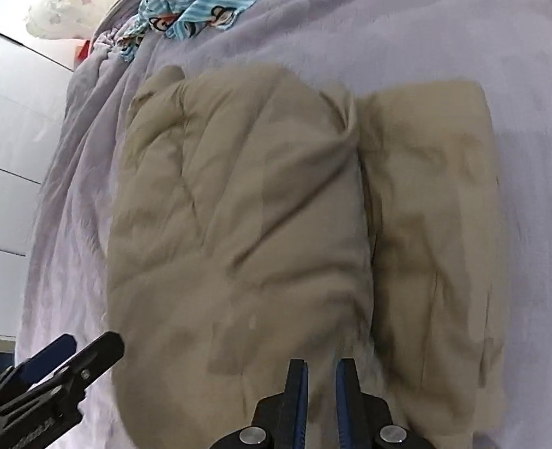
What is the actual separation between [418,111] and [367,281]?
0.098 m

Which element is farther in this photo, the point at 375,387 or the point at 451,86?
the point at 451,86

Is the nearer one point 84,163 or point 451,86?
point 451,86

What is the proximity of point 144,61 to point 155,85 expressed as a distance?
425mm

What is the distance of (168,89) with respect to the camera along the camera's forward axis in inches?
9.34

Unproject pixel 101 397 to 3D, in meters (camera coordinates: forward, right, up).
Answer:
(0.355, -0.238, -0.210)

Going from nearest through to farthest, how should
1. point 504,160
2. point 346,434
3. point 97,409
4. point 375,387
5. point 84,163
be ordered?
point 346,434 < point 375,387 < point 504,160 < point 97,409 < point 84,163

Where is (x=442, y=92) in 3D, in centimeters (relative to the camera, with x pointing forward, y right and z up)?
(16.3, 8.9, 7.9)

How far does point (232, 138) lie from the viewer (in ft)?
0.582

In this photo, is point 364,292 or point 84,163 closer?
point 364,292

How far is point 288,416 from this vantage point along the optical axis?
80mm

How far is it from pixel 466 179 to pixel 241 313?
0.125 m

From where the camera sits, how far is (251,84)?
0.183m

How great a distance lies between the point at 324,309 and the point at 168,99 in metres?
0.188

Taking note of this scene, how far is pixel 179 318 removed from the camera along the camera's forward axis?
0.170 meters

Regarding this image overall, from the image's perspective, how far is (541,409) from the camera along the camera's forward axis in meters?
0.130

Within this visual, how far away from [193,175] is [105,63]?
86.9cm

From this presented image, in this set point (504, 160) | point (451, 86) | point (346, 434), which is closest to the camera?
point (346, 434)

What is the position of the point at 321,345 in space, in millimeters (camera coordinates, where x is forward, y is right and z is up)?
(139, 19, -52)

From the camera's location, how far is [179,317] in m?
0.170

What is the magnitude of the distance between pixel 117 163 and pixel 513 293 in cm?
56.3

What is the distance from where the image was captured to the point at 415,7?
0.290m

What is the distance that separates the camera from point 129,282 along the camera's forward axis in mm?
206
